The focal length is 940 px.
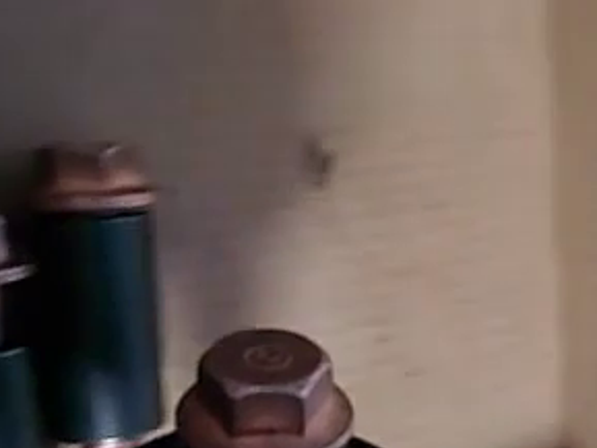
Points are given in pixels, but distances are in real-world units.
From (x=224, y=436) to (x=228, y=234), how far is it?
8.6 centimetres

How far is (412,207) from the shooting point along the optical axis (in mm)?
228

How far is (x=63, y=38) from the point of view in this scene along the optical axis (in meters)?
0.173

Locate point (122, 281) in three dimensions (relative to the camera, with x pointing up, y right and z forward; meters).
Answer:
(-0.010, -0.030, 0.161)

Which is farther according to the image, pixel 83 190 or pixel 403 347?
pixel 403 347

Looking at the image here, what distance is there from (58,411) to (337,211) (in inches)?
3.17

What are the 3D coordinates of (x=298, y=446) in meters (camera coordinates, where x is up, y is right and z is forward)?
(-0.027, 0.000, 0.112)

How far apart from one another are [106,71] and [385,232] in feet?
0.257

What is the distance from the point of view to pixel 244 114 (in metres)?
0.197

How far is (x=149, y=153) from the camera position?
0.184 metres

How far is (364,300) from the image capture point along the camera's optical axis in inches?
8.66

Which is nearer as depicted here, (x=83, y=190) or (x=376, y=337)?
(x=83, y=190)

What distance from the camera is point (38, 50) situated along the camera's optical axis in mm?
170

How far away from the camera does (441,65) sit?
231 millimetres

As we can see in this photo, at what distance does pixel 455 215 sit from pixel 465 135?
0.067 feet

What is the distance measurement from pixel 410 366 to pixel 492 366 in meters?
0.030

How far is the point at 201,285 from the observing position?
7.60 inches

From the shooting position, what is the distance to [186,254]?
0.626 ft

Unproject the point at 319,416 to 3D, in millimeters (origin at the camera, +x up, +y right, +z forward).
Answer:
(-24, 3, 115)

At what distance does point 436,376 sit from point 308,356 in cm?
12.3
